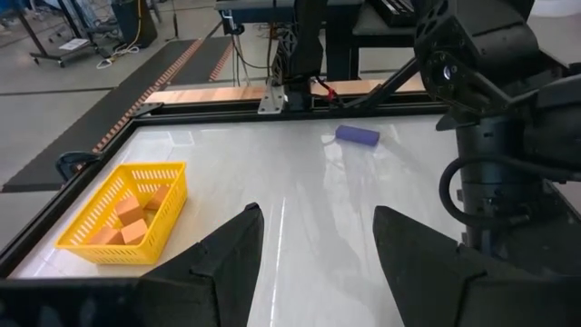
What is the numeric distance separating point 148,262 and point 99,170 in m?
0.28

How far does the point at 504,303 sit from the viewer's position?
0.05 m

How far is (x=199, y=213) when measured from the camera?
17.36 inches

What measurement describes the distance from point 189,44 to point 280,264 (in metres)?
4.17

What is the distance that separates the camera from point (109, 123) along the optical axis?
2.41 meters

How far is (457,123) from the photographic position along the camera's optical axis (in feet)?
0.77

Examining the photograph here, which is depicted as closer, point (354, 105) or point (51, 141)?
point (354, 105)

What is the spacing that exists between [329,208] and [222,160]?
224 mm

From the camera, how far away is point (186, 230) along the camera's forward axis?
420 mm

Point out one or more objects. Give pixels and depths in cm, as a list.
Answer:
- purple block (356, 136): 53.8 cm

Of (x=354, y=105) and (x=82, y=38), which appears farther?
(x=82, y=38)

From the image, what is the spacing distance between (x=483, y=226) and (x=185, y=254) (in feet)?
0.79

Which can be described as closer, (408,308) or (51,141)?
(408,308)

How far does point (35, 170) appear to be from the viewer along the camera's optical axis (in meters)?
2.03

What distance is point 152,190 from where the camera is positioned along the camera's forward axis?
1.531ft

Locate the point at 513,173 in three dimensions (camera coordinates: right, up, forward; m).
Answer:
(0.167, -0.006, 0.220)

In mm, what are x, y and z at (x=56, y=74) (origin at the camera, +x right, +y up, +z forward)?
(-2834, 1106, 3483)

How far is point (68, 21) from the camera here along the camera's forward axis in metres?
3.73
